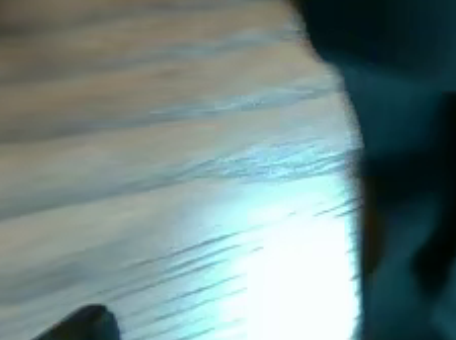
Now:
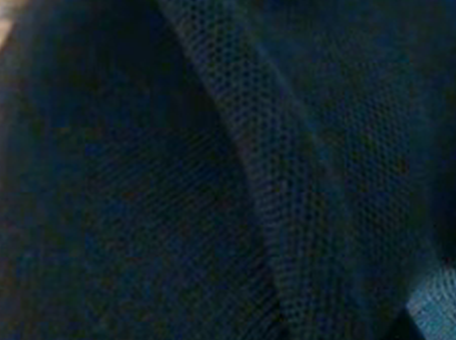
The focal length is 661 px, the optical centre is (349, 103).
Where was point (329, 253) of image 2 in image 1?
moved
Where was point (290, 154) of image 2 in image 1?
moved
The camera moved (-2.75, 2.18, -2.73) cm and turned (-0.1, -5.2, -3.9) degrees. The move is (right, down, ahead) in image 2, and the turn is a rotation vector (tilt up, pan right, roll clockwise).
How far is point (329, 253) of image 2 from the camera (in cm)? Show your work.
Same point in image 1: it moved, so can't triangulate
Depth by eye ≈ 8.2 cm
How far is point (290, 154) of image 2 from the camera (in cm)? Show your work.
Same point in image 1: it moved, so can't triangulate
Depth by eye ≈ 8.6 cm
